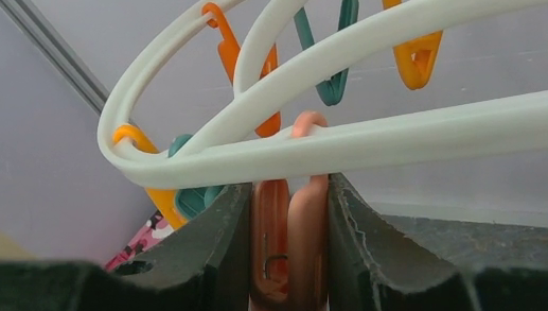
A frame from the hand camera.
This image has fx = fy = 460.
[INFO] depth at the orange clothespin seen at (292, 263): 12.3 cm
[INFO] depth reading for point (13, 23): 71.6 cm
[INFO] point (177, 36)/point (434, 239) farther from lens: Point (434, 239)
